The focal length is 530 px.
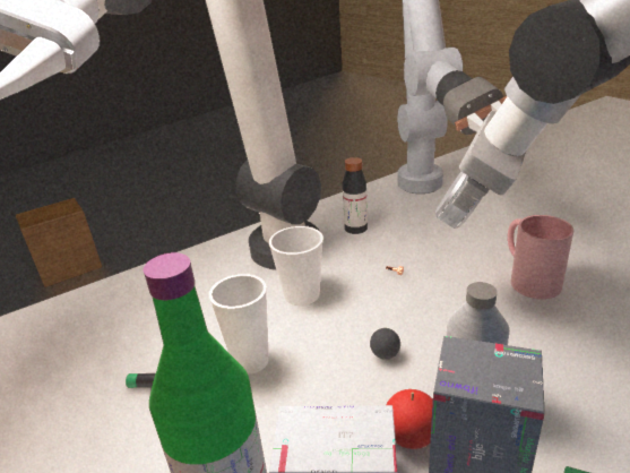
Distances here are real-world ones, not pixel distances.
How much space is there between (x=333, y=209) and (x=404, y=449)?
56.4cm

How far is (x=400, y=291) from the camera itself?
2.621ft

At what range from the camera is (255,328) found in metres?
0.64

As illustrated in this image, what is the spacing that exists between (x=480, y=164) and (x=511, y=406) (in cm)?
29.3

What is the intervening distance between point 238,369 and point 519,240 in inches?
19.67

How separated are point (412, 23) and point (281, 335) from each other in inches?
22.60

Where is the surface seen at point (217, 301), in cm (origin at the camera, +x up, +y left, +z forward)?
(-8.0, 12.0, 65.3)

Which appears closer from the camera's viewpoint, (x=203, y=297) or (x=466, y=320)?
(x=466, y=320)

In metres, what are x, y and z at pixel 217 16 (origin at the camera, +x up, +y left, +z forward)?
(0.280, 0.123, 0.677)

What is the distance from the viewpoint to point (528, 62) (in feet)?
1.71

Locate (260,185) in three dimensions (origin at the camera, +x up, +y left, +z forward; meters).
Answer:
(0.080, 0.084, 0.822)

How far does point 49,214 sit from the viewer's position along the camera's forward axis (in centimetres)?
228.4

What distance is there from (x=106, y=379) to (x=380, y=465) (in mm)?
397

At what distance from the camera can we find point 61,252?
7.581ft

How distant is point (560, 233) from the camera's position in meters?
0.76

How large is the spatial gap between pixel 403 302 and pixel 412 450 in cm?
25.5

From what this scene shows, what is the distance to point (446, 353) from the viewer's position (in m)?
0.41

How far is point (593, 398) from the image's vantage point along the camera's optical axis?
23.44 inches

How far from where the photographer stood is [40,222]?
2.23 m

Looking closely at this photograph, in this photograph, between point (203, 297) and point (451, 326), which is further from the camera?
point (203, 297)
